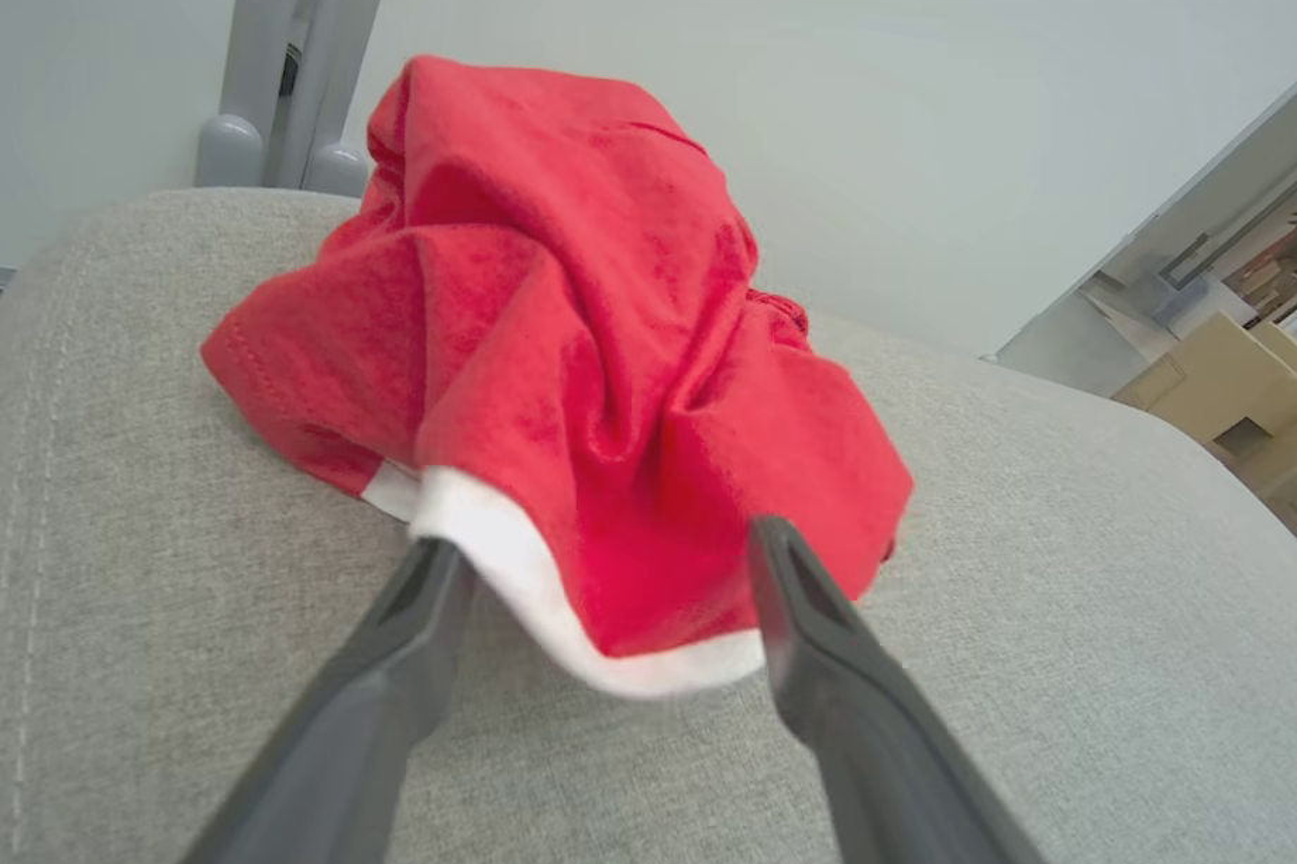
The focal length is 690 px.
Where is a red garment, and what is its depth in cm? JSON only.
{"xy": [520, 340], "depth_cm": 11.4}
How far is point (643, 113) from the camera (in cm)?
18.3
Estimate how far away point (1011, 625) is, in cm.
24.8
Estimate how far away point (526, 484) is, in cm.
10.2
